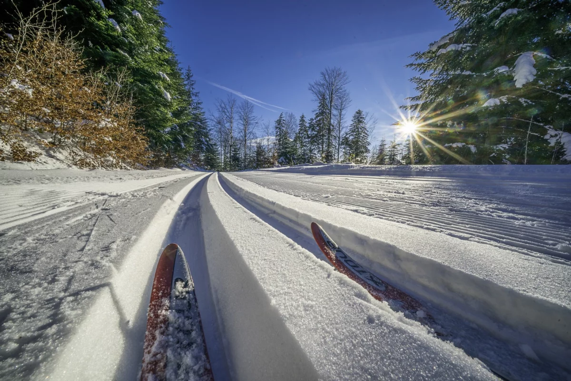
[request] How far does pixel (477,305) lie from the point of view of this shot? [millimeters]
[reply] 348 mm.
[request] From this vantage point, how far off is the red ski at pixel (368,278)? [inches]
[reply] 16.0 in.
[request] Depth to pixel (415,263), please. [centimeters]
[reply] 39.6 cm.
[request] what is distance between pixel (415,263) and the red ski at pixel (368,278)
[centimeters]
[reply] 8.7 cm.
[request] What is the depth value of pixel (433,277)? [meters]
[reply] 0.380 m.
